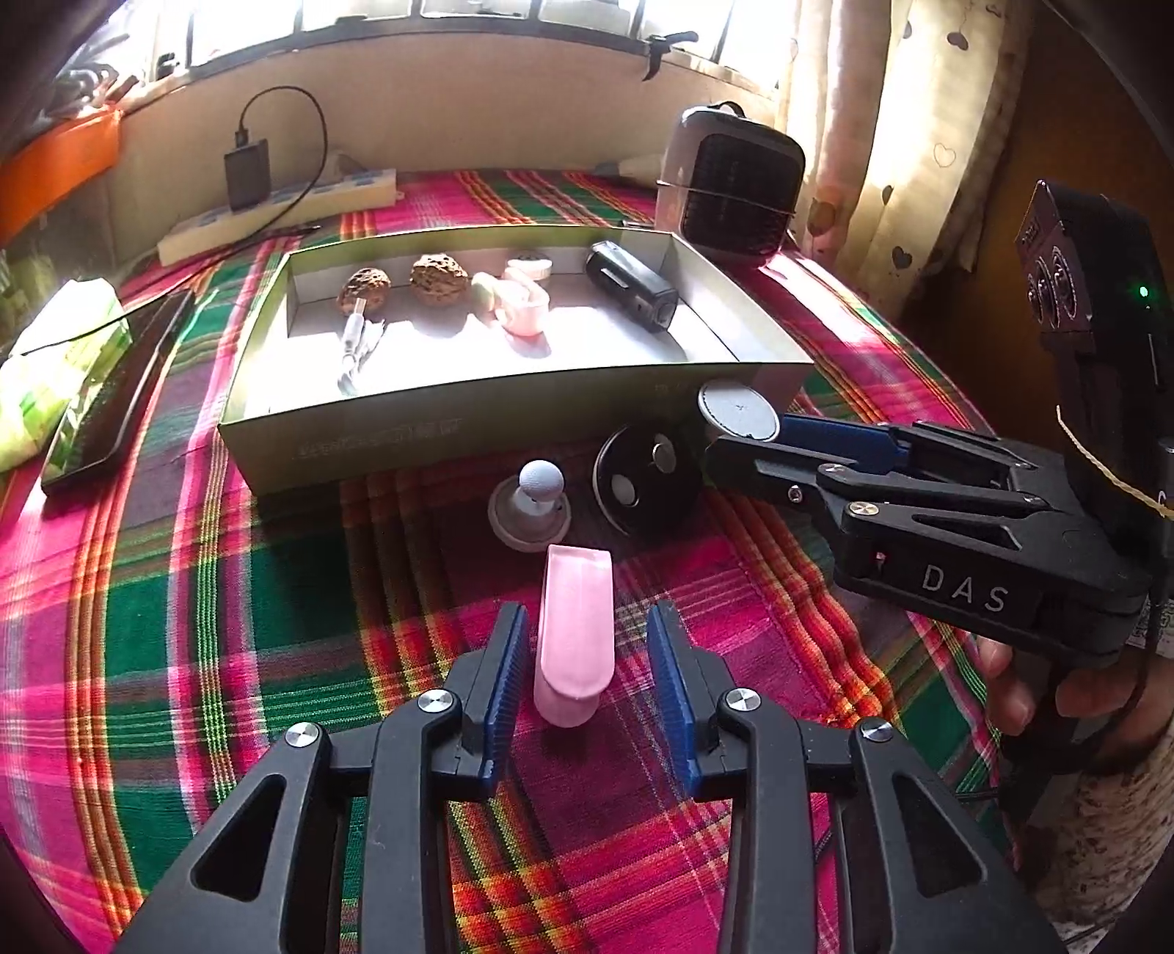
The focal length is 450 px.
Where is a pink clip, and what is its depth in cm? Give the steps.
Pixel: (574, 639)
Endpoints: (538, 634), (614, 641)
Apparent span = √((614 − 538)² + (641 − 634)²) = 76 px
Real span ≈ 1.8 cm
Distance = focal length × real span / apparent span = 450 × 1.8 / 76 = 10.7 cm
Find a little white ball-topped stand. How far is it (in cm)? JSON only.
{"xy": [530, 505], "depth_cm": 13.2}
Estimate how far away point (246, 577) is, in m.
0.12
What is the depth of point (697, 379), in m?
0.17
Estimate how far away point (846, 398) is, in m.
0.24
